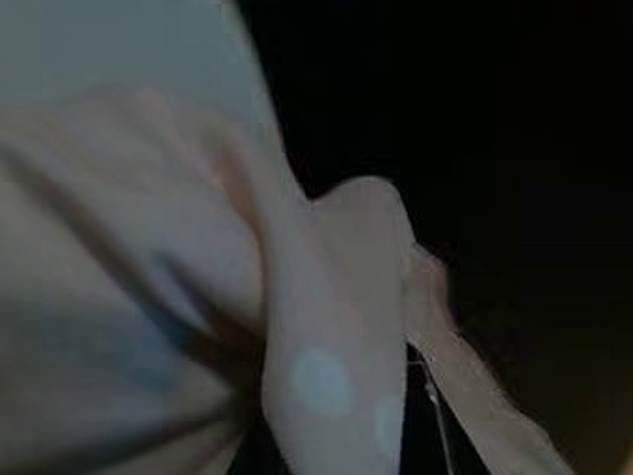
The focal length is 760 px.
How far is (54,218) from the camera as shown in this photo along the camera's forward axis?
0.104 meters

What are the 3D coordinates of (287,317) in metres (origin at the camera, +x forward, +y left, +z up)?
(0.088, 0.003, -0.009)

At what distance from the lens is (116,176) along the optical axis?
0.106 m

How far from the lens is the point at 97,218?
0.101m

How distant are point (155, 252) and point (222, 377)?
1.9 cm

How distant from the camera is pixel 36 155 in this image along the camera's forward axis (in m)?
0.109

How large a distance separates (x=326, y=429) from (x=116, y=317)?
3.8 centimetres

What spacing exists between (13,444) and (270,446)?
48 mm

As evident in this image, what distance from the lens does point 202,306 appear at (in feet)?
0.332

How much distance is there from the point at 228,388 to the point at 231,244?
20 millimetres

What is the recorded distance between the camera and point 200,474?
9.3cm

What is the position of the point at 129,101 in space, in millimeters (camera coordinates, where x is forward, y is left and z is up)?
(126, 31, 23)

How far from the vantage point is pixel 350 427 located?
7.9cm

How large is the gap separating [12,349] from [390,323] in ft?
0.176

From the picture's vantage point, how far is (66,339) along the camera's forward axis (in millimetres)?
103

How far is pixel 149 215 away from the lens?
101 millimetres

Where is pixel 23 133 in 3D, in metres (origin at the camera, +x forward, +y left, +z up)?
(0.114, 0.045, 0.016)
